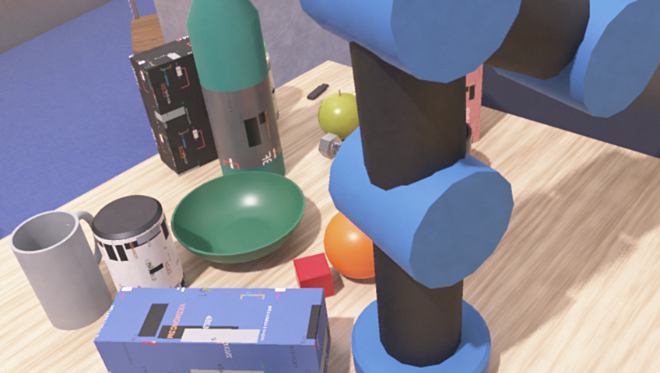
1. depth check: the plug at (317,92) beyond the box at (175,105)? True or false?
true
2. Distance of the mug at (62,267) from the lens, in cm? Reply in plain English.
I'd estimate 62.4 centimeters.
3. Looking at this photo, what's the depth of pixel (644,26), in cm? Reply in plain English.
47.8 centimeters or so.
